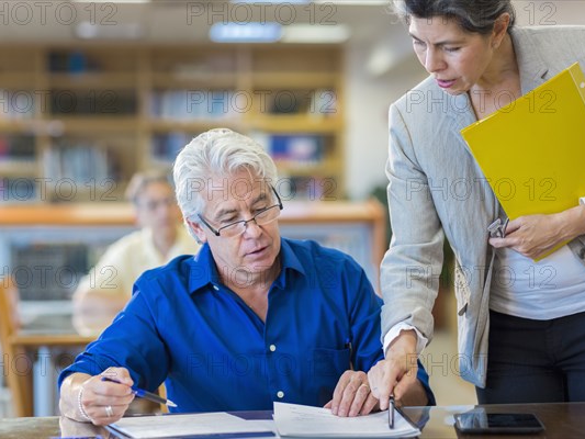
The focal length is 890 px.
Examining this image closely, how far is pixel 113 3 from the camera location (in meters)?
6.35

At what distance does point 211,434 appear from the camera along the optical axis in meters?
1.41

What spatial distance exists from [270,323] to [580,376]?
2.02ft

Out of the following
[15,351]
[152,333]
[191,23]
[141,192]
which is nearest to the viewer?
[152,333]

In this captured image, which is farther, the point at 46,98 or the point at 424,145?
the point at 46,98

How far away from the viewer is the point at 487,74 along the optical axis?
5.41 feet

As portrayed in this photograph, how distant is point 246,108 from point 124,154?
50.1 inches

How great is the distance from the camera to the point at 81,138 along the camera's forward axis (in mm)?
8629

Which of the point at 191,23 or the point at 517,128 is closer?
the point at 517,128

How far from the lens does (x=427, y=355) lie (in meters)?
6.01

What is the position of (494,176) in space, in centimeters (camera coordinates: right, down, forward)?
(37, -8, 162)

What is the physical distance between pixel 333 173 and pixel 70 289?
4.99 meters

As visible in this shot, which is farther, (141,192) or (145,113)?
(145,113)

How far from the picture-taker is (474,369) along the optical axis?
168cm

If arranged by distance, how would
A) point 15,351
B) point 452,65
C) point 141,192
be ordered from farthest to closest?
point 141,192 → point 15,351 → point 452,65

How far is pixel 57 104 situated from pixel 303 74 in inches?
94.0

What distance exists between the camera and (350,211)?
3.89 metres

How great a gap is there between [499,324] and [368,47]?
7053 millimetres

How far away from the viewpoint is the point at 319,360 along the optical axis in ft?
6.11

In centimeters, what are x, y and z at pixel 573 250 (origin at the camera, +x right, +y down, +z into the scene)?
(51, 6, 162)

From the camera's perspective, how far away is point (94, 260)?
155 inches

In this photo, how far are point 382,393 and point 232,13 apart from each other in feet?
18.9

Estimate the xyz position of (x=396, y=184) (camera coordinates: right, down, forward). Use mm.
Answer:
(200, -66, 1714)
